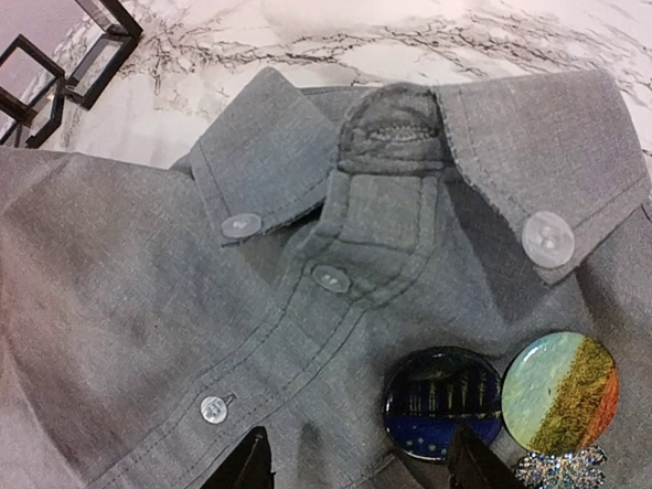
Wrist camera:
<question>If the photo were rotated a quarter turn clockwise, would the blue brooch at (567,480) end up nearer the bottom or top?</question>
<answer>bottom</answer>
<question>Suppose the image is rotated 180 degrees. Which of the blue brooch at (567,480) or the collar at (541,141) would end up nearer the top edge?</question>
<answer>the blue brooch</answer>
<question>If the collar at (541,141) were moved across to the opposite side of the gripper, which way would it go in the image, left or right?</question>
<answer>left</answer>
